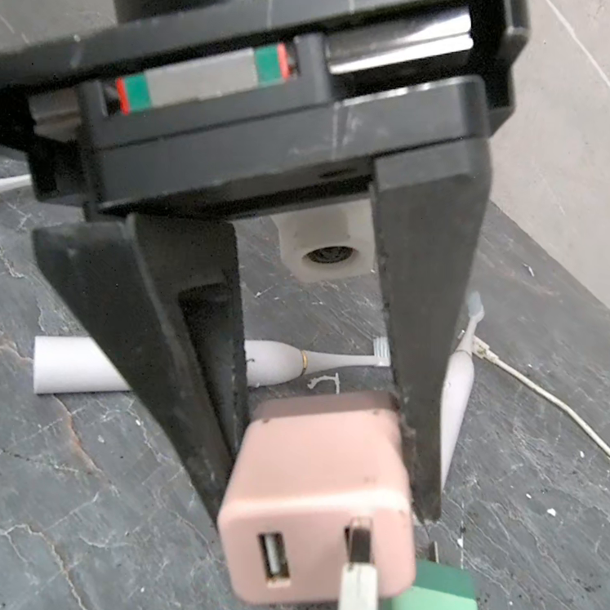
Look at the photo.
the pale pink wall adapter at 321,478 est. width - 3.8 cm.
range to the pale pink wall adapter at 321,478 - 11.4 cm.
